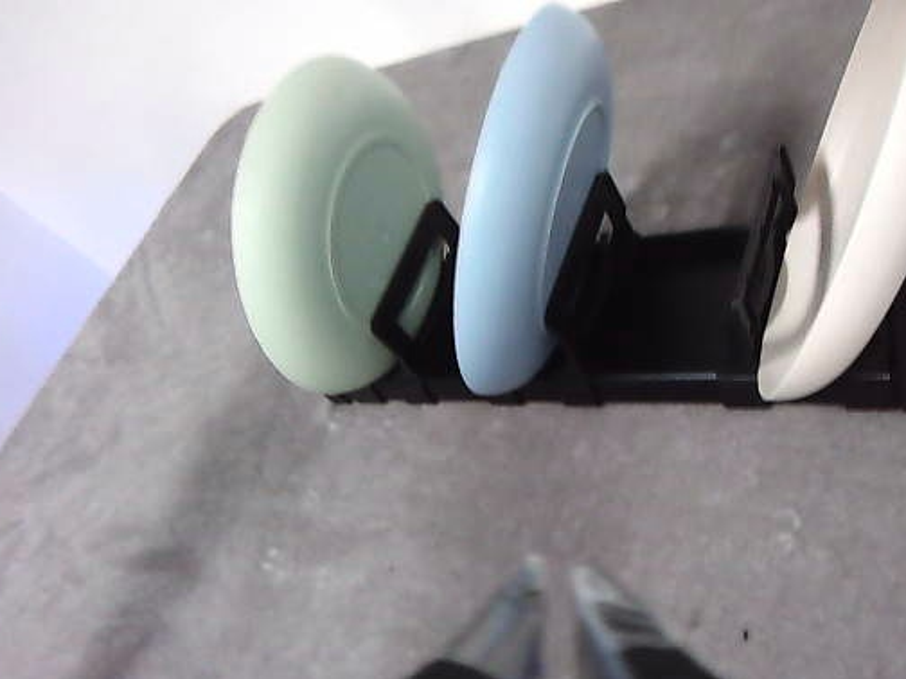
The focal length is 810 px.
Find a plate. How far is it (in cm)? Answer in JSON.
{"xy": [337, 178], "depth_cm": 43.8}
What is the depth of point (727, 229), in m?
0.46
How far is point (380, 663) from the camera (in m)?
0.44
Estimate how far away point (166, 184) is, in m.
1.08
